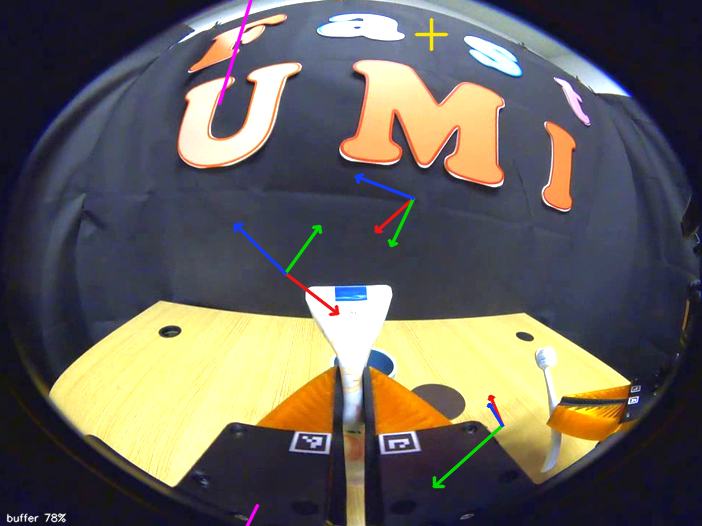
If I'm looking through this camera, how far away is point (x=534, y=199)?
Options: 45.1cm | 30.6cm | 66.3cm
45.1cm
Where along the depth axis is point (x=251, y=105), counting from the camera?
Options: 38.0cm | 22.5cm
38.0cm
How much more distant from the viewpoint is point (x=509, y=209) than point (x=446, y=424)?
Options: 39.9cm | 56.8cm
39.9cm
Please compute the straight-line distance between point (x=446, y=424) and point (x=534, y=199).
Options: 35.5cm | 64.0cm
64.0cm
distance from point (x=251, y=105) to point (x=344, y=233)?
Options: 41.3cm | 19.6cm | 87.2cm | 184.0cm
41.3cm
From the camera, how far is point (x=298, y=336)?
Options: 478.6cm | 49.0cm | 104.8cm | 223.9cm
49.0cm
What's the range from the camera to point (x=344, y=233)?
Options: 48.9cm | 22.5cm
48.9cm
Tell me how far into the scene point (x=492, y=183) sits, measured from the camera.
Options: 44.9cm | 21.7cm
44.9cm
